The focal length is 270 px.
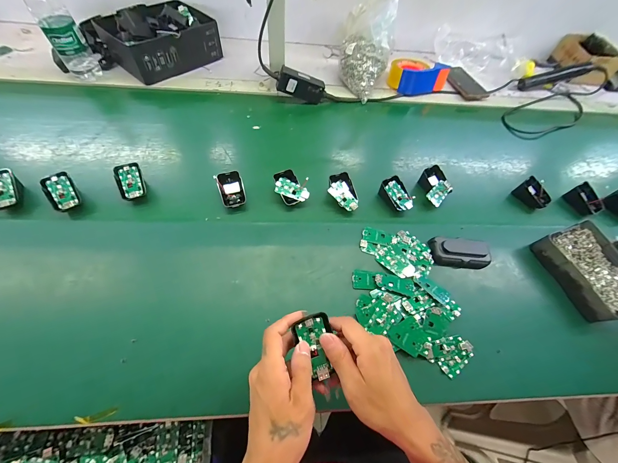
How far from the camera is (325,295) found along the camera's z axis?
440 mm

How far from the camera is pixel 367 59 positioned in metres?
0.684

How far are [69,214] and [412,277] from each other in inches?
24.52

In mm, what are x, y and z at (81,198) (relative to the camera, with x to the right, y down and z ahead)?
(-430, -63, 501)

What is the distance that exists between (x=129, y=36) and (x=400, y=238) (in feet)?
2.555

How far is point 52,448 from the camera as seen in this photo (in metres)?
0.391

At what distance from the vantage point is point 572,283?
18.66 inches

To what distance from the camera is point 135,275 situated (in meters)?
0.428

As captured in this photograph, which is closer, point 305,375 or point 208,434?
point 305,375

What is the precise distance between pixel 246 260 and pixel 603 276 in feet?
2.103

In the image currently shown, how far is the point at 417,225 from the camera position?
1.758 ft

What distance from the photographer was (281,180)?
51.2 cm

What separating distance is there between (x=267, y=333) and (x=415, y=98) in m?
0.762

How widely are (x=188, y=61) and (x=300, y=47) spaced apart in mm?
356

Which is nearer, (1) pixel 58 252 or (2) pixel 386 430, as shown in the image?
(2) pixel 386 430

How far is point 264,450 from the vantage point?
0.755ft

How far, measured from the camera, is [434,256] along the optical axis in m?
0.484

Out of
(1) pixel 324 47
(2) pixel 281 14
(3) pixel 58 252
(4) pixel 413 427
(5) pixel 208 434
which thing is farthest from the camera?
(1) pixel 324 47

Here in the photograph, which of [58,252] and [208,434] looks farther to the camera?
[58,252]

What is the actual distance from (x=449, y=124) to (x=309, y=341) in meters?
0.768

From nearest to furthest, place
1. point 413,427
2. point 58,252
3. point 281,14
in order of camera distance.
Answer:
point 413,427 → point 58,252 → point 281,14

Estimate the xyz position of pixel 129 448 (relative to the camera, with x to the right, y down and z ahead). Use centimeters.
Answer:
(-27.5, 33.4, 40.8)

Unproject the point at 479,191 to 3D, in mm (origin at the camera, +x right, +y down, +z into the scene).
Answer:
(394, -92, 612)
